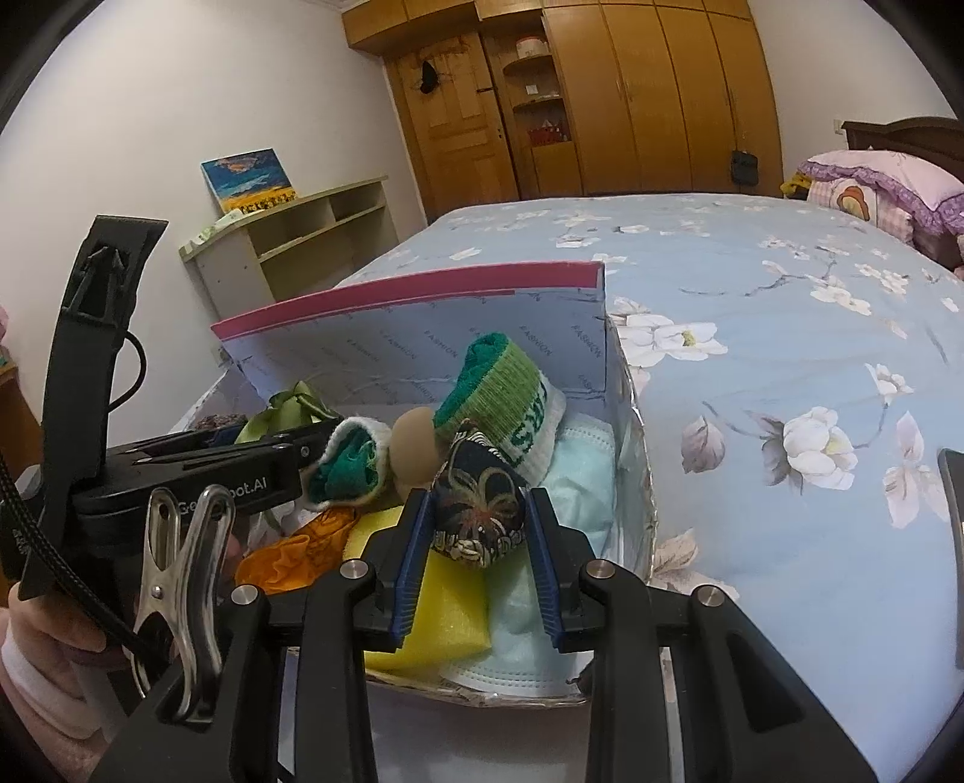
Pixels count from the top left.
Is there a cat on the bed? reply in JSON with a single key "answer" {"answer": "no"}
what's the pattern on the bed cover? It has white flowers and branches on a light blue background.
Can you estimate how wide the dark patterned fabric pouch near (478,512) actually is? 2.8 cm
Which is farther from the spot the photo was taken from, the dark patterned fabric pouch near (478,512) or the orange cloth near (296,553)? the orange cloth
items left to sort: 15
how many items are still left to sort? There are 15 items left to sort.
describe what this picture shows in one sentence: A black gripper is over an open box of socks, cloths and other soft items in a bedroom, with a large bed and wooden wardrobes behind it.
